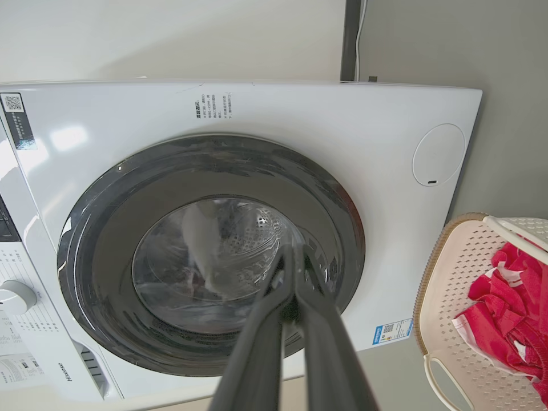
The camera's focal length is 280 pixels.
camera depth of pixel [362, 263]: 49 cm
pixel [362, 263] / pixel [143, 55] distance: 70 cm
d_depth(pixel [143, 55], pixel [73, 252]): 33 cm
pixel [326, 189] z-depth: 44 cm
camera-to-pixel [232, 142] distance: 39 cm
farther from viewpoint pixel [432, 19] vs pixel [37, 197]: pixel [432, 19]
